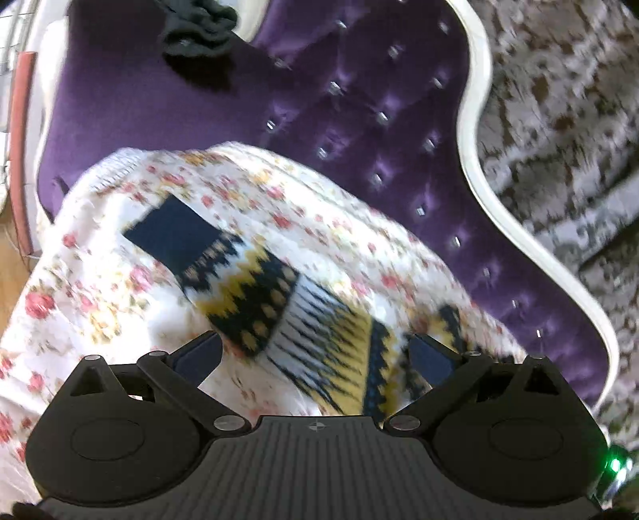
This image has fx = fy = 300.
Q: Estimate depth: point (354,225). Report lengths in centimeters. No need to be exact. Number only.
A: 38
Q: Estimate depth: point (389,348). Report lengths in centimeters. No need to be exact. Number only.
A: 27
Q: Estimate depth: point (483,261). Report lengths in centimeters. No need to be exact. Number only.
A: 51
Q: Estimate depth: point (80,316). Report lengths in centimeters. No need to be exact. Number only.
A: 15
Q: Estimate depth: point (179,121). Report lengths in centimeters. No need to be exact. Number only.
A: 30
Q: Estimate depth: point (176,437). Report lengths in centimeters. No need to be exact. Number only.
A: 5
